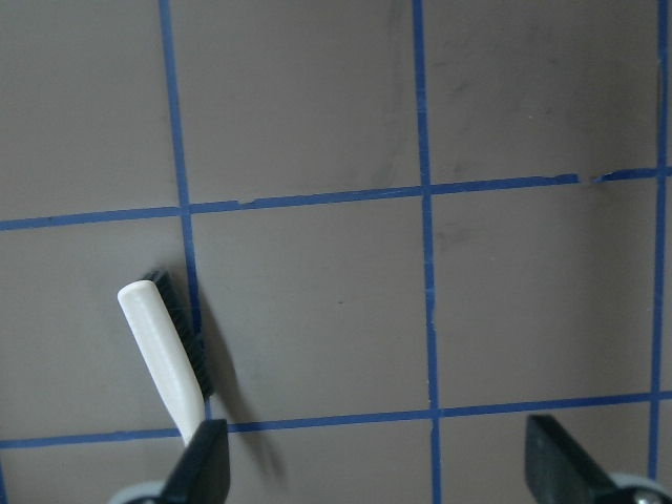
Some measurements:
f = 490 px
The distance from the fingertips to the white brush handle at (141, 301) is fourteen inches.
